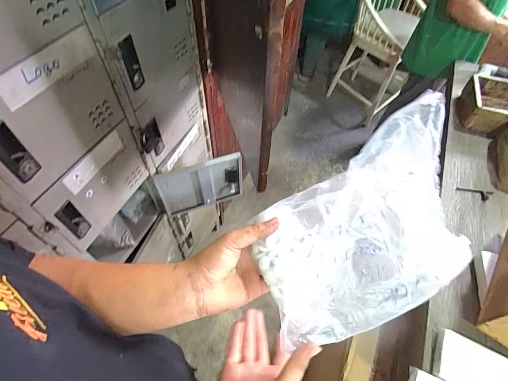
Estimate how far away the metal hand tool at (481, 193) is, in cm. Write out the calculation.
Edges: (455, 189), (492, 194)
Actual span across the line of sight ≈ 11.7 cm
Apparent span = √((492 − 455)² + (194 − 189)²) = 37 px
Focal length ≈ 300 px
Depth = focal length × actual span ÷ apparent span = 300 × 11.7 ÷ 37 = 94.9 cm
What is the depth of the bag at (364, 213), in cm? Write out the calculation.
Edges: (253, 255), (445, 112)
Actual span across the line of sight ≈ 29.3 cm
Apparent span = √((445 − 253)² + (255 − 112)²) = 239 px
Depth = focal length × actual span ÷ apparent span = 300 × 29.3 ÷ 239 = 36.8 cm
